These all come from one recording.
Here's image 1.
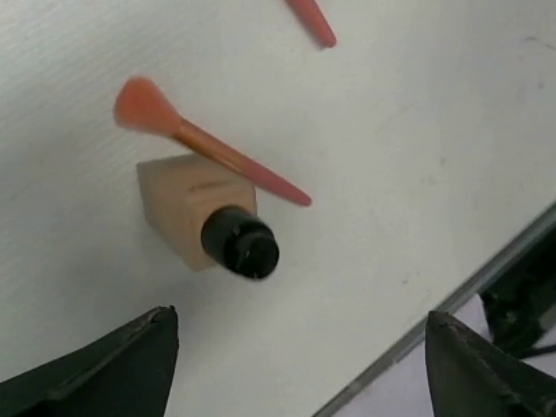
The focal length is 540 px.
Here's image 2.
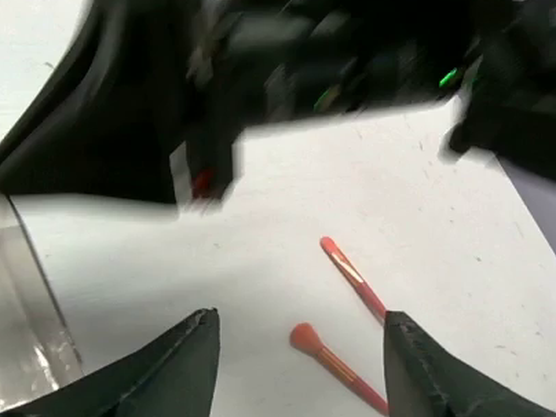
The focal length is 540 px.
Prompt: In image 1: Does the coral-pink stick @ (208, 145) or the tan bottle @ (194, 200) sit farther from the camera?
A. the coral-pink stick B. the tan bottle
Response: A. the coral-pink stick

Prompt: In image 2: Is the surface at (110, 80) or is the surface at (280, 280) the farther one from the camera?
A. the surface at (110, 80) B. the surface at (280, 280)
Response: B. the surface at (280, 280)

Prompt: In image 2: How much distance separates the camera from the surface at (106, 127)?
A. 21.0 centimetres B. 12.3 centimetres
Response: A. 21.0 centimetres

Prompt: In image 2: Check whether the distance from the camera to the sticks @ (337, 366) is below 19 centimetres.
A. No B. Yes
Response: A. No

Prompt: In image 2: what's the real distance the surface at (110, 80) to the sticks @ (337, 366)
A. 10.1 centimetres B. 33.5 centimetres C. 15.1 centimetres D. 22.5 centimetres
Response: B. 33.5 centimetres

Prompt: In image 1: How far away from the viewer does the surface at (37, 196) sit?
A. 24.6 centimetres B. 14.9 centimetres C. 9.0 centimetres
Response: A. 24.6 centimetres

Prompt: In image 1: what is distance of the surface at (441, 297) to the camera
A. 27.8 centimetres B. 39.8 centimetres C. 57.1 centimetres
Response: B. 39.8 centimetres

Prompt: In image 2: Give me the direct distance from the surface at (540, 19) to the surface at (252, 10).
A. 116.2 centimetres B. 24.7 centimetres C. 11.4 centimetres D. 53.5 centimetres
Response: C. 11.4 centimetres

